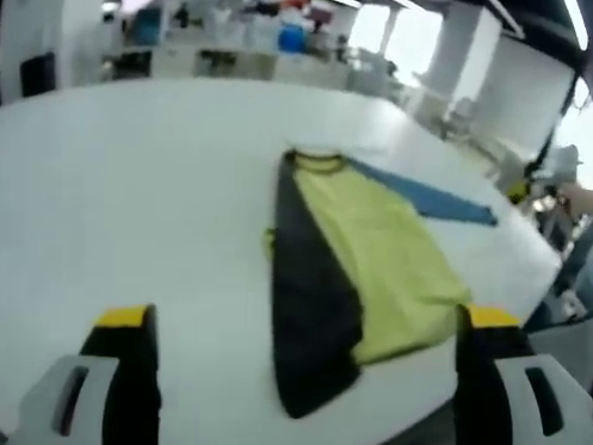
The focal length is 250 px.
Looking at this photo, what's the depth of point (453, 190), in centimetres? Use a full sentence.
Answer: Point (453, 190) has a depth from the camera of 60.3 cm.
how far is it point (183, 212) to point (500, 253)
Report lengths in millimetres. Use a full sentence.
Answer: Measured point to point, point (183, 212) and point (500, 253) are 641 mm apart.
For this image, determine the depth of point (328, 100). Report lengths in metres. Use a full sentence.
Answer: The depth of point (328, 100) is 0.926 m.
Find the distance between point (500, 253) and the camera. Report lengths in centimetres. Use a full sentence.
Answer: The distance from the camera to point (500, 253) is 43.7 cm.
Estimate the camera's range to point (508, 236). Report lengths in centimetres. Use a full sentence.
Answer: The distance from the camera to point (508, 236) is 49.7 cm.
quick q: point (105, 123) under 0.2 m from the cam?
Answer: nope
